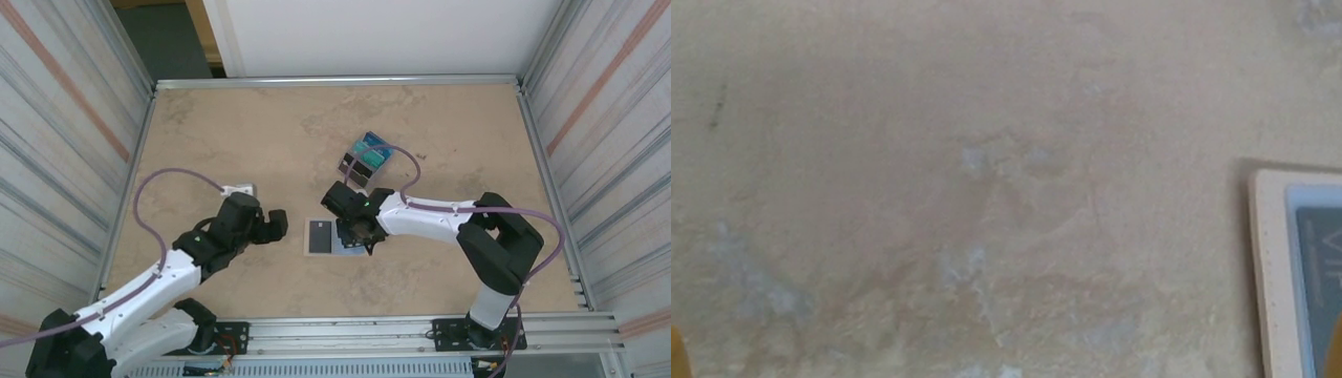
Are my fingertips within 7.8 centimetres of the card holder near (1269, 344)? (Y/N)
N

